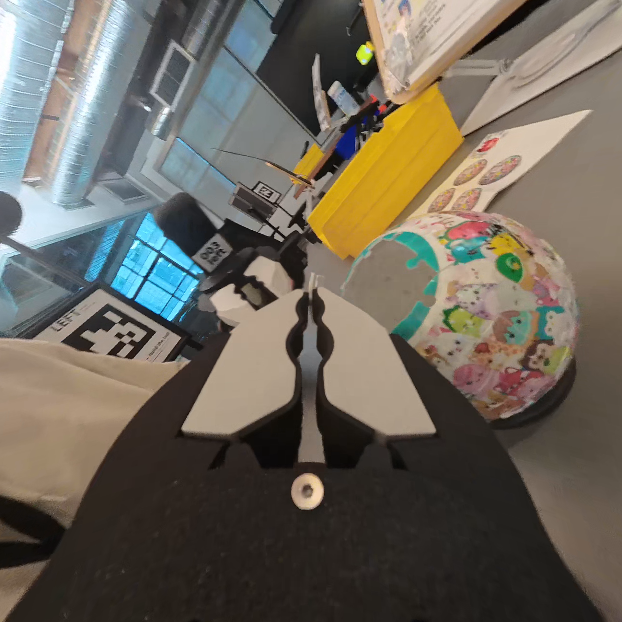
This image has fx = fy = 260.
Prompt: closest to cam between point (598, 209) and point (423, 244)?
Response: point (423, 244)

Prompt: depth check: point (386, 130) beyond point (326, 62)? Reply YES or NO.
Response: NO

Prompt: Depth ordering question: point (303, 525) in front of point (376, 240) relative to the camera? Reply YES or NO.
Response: YES

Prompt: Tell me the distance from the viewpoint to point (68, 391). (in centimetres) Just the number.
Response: 31.9

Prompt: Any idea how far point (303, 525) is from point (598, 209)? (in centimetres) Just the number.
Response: 29.3

